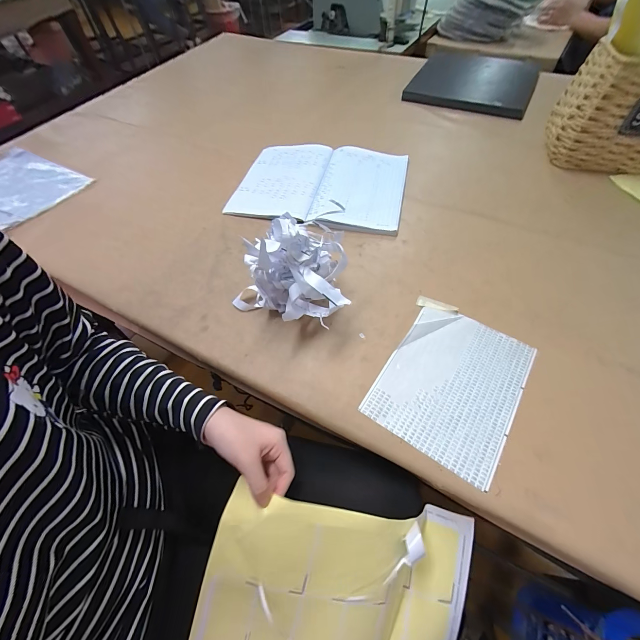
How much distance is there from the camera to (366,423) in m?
0.35

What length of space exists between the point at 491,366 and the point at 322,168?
492mm

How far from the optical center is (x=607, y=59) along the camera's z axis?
477 millimetres

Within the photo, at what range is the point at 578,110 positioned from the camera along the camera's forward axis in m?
0.52

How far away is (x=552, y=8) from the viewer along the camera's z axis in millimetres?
1037

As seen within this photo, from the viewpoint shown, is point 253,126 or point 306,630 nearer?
point 306,630

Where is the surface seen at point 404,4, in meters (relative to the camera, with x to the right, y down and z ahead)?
(0.254, -0.954, 0.894)

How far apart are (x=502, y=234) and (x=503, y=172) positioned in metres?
0.19

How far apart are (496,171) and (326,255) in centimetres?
45.1

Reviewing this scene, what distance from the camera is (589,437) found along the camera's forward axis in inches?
13.20

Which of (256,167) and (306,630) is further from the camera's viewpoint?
(256,167)

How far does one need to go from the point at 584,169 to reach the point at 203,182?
774 millimetres

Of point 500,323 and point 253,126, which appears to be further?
point 253,126

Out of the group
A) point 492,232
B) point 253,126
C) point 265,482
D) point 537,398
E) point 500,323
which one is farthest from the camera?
point 253,126

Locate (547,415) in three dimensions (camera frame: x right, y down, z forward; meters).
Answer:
(0.274, 0.115, 0.353)

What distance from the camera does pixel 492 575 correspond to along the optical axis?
794mm

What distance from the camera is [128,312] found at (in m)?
0.46

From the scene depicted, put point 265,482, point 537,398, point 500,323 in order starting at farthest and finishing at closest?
point 500,323 → point 537,398 → point 265,482

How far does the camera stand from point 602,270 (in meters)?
0.47

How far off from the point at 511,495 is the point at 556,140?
63.6 cm

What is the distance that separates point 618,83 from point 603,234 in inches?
9.17

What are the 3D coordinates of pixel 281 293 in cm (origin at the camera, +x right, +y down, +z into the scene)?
(-5.4, -3.7, 41.1)

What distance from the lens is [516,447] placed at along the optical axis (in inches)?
12.89
